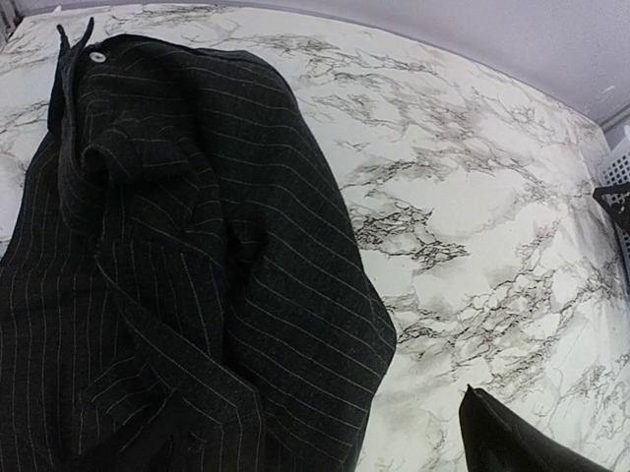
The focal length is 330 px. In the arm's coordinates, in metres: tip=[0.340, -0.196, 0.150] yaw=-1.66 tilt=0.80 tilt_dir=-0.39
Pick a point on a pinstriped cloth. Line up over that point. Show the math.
Pinstriped cloth: pixel (187, 290)
Spot straight below the gripper: (281, 388)
Offset right in the image ≈ -0.049 m
Offset up in the image ≈ 0.047 m
Image right, in the arm's axes = (cos(yaw), sin(yaw)) = (cos(-1.66), sin(-1.66)) = (-0.089, -0.996)
Image up, in the arm's axes = (-sin(yaw), cos(yaw)) = (0.996, -0.089)
Move = offset right * image right + offset up * image up = -0.049 * (-0.089, -0.996) + 0.047 * (0.996, -0.089) = (0.051, 0.045) m
Target = tip + move = (0.340, -0.196) + (0.051, 0.045) = (0.391, -0.151) m
Length of the move = sqrt(0.051^2 + 0.045^2) = 0.068 m
Lined up before moving (within 0.02 m)? 0.068 >= 0.02, so no
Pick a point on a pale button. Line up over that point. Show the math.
Pale button: pixel (99, 58)
Spot straight below the gripper: (281, 388)
Offset right in the image ≈ -0.131 m
Offset up in the image ≈ 0.180 m
Image right, in the arm's axes = (cos(yaw), sin(yaw)) = (cos(-1.66), sin(-1.66)) = (-0.089, -0.996)
Image up, in the arm's axes = (-sin(yaw), cos(yaw)) = (0.996, -0.089)
Move = offset right * image right + offset up * image up = -0.131 * (-0.089, -0.996) + 0.180 * (0.996, -0.089) = (0.191, 0.114) m
Target = tip + move = (0.340, -0.196) + (0.191, 0.114) = (0.531, -0.082) m
Length of the move = sqrt(0.191^2 + 0.114^2) = 0.222 m
Lined up before moving (within 0.02 m)? 0.222 >= 0.02, so no
